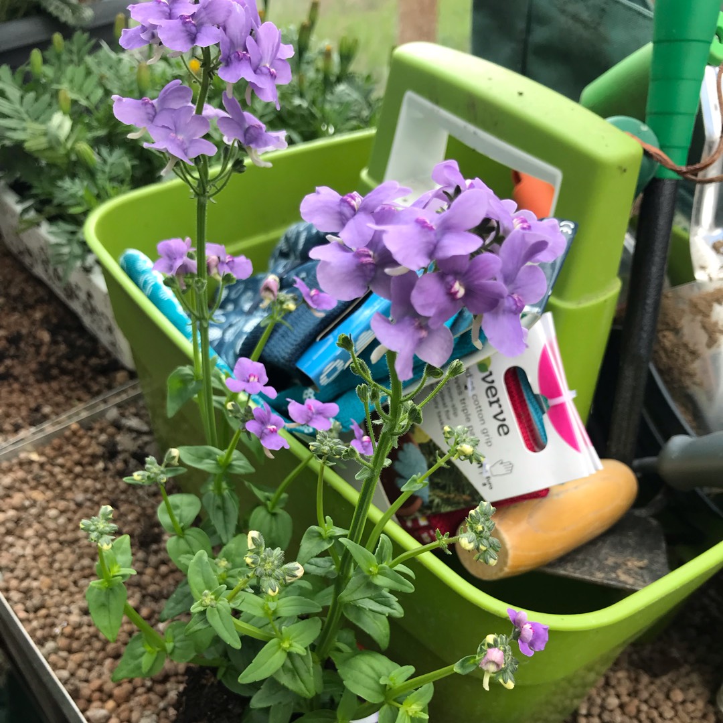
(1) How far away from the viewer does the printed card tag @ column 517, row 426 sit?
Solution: about 59.8 centimeters
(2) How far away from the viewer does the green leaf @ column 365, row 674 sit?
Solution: about 49.4 centimeters
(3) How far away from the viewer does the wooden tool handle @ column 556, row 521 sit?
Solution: about 60.1 centimeters
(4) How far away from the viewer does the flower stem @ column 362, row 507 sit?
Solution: about 46.0 centimeters
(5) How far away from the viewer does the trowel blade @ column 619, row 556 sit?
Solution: about 62.8 centimeters
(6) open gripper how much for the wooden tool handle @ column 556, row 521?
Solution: about 3.2 centimeters
